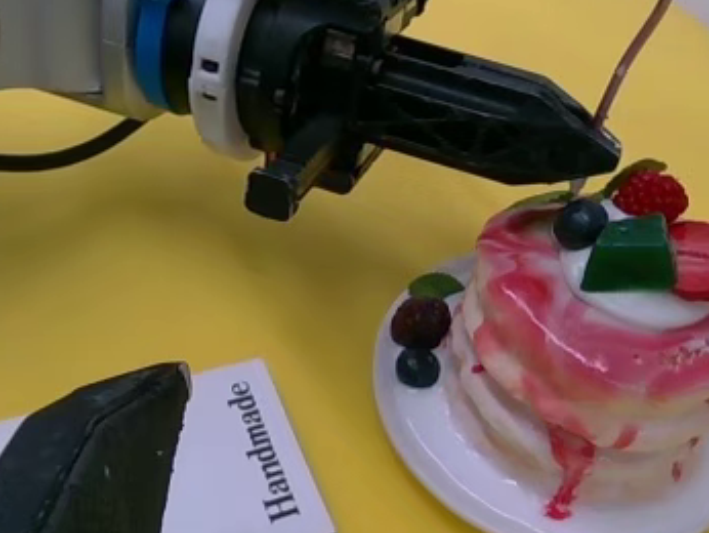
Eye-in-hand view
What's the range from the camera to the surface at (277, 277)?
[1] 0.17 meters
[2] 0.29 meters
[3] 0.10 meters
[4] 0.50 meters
2
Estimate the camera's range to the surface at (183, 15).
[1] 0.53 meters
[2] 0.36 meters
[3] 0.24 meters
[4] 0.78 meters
3
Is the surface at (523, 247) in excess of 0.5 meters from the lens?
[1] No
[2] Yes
1
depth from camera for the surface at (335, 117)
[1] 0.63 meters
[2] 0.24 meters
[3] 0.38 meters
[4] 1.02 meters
2
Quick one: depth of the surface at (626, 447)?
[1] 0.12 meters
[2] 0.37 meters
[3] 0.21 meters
3
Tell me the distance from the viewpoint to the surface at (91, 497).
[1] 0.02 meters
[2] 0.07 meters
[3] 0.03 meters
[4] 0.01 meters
2
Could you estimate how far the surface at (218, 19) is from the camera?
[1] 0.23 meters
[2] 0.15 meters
1
